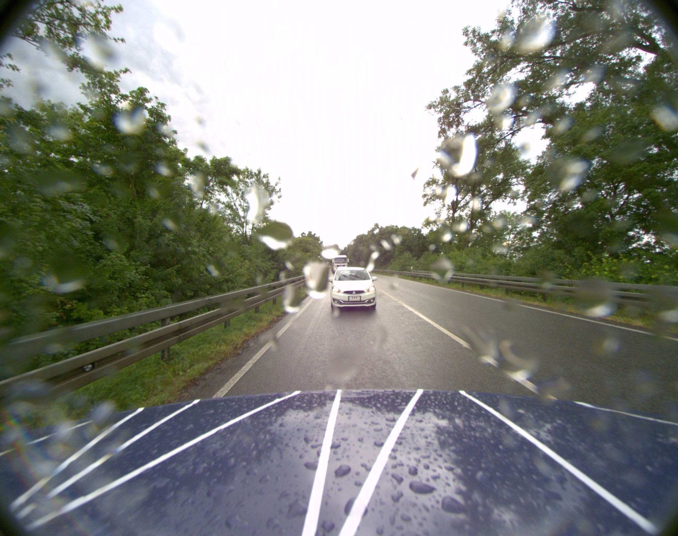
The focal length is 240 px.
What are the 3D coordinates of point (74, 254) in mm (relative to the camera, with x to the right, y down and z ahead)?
(-5510, -340, 4935)

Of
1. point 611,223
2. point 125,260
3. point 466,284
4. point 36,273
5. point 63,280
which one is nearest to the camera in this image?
point 36,273

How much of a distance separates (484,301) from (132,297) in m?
11.8

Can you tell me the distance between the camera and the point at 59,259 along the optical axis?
4.70 m

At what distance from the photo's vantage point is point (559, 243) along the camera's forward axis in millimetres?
11010

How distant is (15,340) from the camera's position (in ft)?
11.6

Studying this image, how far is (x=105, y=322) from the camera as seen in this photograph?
17.1ft

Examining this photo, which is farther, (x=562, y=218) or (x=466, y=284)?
(x=466, y=284)

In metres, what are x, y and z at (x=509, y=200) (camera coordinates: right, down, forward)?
(25.26, -10.47, 35.65)

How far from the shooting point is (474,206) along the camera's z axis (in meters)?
35.6

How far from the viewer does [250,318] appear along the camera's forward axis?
753cm

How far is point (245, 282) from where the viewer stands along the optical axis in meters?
11.2

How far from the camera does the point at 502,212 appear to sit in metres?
37.5

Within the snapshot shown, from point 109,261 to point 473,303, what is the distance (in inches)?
451

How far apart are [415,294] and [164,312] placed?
35.1 feet

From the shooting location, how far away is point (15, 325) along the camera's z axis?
10.4 feet

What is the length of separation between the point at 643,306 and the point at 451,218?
3497 cm

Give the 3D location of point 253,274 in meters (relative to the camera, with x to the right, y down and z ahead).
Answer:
(-4.16, 0.18, 11.36)

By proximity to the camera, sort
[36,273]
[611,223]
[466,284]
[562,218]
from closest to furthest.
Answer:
[36,273] → [611,223] → [562,218] → [466,284]

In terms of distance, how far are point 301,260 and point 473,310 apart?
2426 centimetres

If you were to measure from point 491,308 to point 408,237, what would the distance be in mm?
33977

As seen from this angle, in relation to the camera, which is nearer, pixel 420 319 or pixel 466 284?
pixel 420 319

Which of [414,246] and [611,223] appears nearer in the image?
[611,223]
